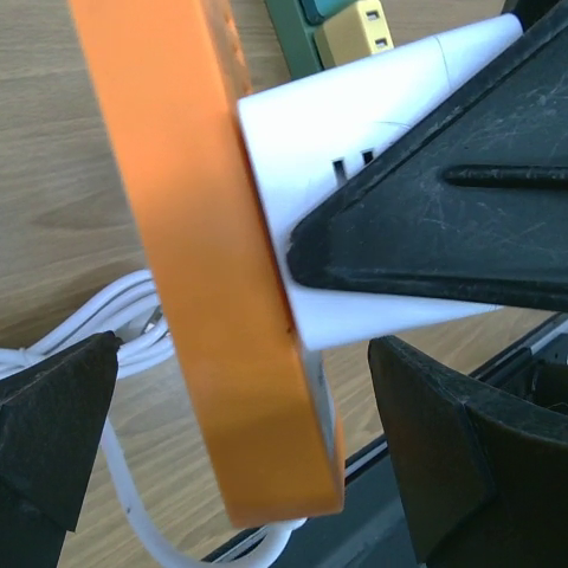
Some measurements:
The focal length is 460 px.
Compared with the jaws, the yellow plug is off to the right.
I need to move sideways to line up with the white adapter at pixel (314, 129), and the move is 1.6 centimeters to the right.
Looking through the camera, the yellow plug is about 30.2 centimeters away.
